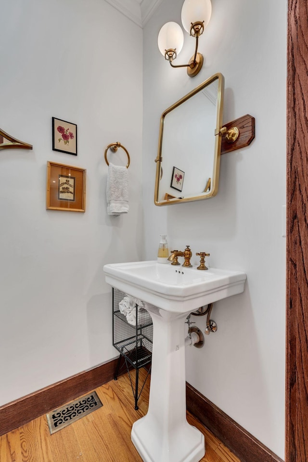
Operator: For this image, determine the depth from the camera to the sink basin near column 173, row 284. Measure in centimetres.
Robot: That's 100.7 centimetres.
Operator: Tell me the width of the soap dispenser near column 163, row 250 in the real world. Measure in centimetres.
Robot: I'd put it at 6.0 centimetres.
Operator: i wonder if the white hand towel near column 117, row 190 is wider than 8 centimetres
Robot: yep
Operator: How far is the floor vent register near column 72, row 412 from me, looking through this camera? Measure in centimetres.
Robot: Its depth is about 137.2 centimetres.
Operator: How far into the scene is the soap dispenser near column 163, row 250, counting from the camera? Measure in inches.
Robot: 58.7 inches, roughly.
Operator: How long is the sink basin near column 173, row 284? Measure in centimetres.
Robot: It's about 59.6 centimetres long.
